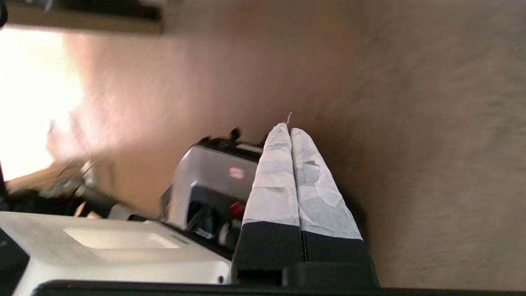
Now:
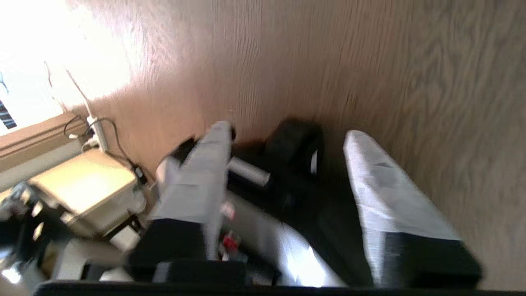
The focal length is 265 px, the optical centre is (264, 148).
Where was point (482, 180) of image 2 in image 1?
[400, 165]
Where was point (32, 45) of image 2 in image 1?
[46, 110]
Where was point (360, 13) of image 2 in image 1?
[314, 69]
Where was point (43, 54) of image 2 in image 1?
[55, 116]
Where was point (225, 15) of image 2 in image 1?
[229, 75]
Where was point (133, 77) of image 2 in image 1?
[145, 126]
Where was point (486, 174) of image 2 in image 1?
[401, 160]
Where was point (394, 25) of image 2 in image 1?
[333, 74]
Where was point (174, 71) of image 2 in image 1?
[183, 117]
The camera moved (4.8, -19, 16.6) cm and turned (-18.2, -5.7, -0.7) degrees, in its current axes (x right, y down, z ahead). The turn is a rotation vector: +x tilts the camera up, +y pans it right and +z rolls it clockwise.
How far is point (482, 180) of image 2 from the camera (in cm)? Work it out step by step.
Same point in image 1: (400, 165)
Lens distortion: small
Without the rotation = (400, 165) rotated by (18.2, 5.7, 0.7) degrees = (441, 80)
Shift in y = 80 - 180 = -100 px
Pixels from centre = 80 - 148 = -68 px
Depth = (focal length * move down - pixels from centre * move ahead) / shift = (265 * (-19) - (-68) * 16.6) / (-100) = (-5035 - (-1128.8)) / (-100) = -3906.2 / (-100) = 39.1 cm
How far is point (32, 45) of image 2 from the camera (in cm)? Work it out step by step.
Same point in image 1: (46, 110)
Lens distortion: small
Without the rotation = (46, 110) rotated by (18.2, 5.7, 0.7) degrees = (69, 21)
Shift in x = 69 - 32 = 37 px
Pixels from centre = 69 - 264 = -195 px
Depth = (focal length * move right - pixels from centre * move ahead) / shift = (265 * 4.8 - (-195) * 16.6) / 37 = (1272 - (-3237)) / 37 = 4509 / 37 = 121.9 cm
